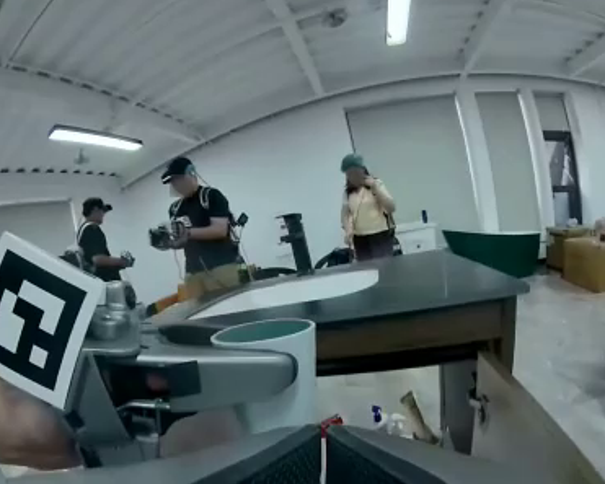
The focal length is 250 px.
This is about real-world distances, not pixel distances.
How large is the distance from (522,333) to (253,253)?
3.349m

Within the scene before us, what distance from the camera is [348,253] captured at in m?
2.803

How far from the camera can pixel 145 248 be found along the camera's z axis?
163.91 inches

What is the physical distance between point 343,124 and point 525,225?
2969 mm

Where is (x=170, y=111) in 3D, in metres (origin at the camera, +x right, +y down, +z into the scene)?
(-1.677, -1.715, 2.972)

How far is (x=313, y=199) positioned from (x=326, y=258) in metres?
0.934

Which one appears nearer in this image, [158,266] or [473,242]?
[473,242]

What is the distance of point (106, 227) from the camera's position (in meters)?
3.814

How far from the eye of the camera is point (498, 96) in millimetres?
2831

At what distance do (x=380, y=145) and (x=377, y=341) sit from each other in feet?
11.532

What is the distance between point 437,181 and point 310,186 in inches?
68.98

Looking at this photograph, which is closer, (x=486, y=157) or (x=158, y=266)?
(x=486, y=157)

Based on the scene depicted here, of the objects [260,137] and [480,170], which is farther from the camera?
[260,137]

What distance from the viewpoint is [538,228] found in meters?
2.767

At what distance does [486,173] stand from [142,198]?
538.9 centimetres

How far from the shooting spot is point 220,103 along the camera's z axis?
318.6 cm

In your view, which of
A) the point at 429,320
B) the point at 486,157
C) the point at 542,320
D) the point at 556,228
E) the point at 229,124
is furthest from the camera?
the point at 229,124

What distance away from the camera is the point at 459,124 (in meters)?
3.052

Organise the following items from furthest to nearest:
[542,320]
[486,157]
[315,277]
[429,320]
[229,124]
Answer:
[229,124]
[486,157]
[542,320]
[315,277]
[429,320]

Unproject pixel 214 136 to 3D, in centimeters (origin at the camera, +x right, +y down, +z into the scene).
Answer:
(-128.3, -157.6, 358.4)

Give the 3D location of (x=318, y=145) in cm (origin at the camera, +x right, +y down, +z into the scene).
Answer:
(20.5, -132.5, 340.5)

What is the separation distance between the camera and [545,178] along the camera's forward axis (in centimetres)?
265.1

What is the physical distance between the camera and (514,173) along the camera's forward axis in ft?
9.306
